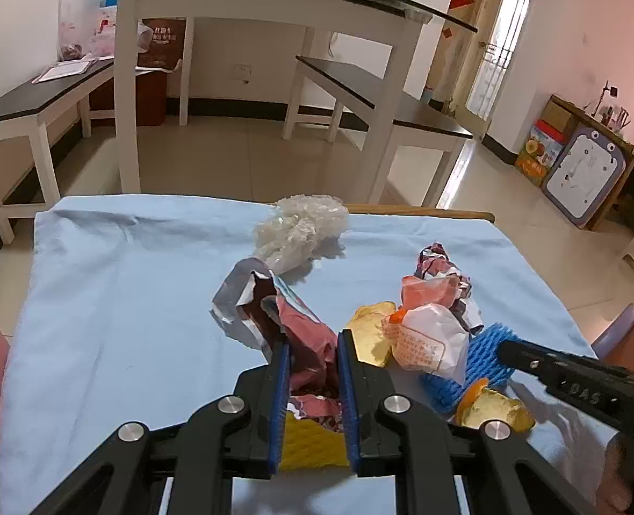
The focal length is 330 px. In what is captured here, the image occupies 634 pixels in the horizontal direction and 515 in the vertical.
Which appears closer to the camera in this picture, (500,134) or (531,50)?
(531,50)

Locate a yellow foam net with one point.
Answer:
(312,445)

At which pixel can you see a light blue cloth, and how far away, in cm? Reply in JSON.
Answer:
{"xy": [114, 310], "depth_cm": 19.9}

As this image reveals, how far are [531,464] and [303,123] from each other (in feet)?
6.42

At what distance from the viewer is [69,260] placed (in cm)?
20.5

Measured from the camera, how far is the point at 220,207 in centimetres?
28.7

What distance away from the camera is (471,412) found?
0.19m

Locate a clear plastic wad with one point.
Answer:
[302,230]

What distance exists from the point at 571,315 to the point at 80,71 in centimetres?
219.3

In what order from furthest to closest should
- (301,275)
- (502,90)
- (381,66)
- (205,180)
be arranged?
1. (502,90)
2. (381,66)
3. (205,180)
4. (301,275)

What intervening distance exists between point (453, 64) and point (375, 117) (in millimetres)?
2924

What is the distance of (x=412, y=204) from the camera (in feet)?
4.76

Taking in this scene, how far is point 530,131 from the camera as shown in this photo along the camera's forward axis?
2212 millimetres

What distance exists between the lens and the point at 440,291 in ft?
0.67

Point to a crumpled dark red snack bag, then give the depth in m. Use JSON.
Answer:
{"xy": [299, 332], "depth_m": 0.114}

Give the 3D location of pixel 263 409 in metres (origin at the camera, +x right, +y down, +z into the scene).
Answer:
(-0.014, 0.039, 0.078)

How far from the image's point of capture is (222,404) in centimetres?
7.5

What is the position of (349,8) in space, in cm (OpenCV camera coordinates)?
(6.7, -50.3, 53.0)

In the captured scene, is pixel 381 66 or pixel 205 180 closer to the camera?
pixel 205 180

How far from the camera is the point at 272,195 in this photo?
1254 mm

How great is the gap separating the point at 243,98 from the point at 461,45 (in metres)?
2.48
